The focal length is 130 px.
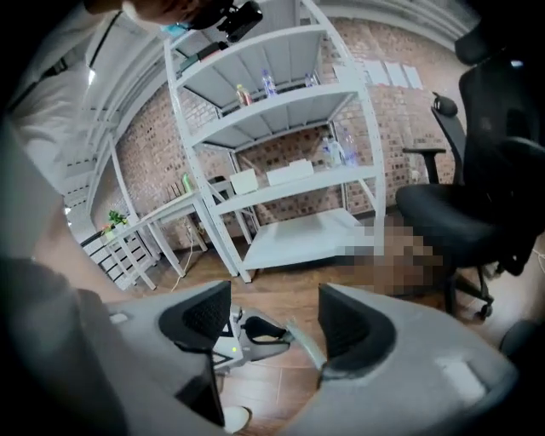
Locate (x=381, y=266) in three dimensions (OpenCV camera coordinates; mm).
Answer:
(684, 302, 649)

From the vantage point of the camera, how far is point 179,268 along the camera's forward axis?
3.778 ft

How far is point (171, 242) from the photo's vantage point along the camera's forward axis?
174.0cm

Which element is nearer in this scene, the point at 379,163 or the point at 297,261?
the point at 379,163

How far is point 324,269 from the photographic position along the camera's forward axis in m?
0.805

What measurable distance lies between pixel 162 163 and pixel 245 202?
60.21 inches

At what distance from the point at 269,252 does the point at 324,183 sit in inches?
22.44

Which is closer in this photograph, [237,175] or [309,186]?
[309,186]

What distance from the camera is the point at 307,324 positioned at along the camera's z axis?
1.682ft

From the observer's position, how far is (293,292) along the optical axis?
0.717 metres

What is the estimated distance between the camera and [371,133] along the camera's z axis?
451 millimetres

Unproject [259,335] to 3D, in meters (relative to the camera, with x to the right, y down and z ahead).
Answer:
(-0.026, 0.221, 0.194)

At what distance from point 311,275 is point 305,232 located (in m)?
0.322

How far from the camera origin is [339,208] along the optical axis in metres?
1.196

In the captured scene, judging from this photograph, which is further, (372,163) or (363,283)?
(372,163)

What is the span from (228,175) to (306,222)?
888 mm

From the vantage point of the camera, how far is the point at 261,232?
47.44 inches
